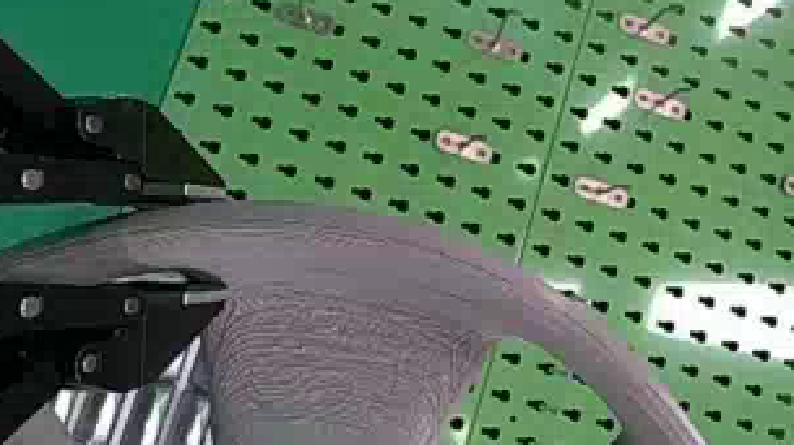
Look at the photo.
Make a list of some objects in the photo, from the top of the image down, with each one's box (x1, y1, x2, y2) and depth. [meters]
metal pegboard hook: [466, 8, 523, 60], 0.746 m
metal pegboard hook: [630, 83, 698, 122], 0.770 m
metal pegboard hook: [435, 130, 497, 164], 0.733 m
metal pegboard hook: [575, 177, 633, 211], 0.750 m

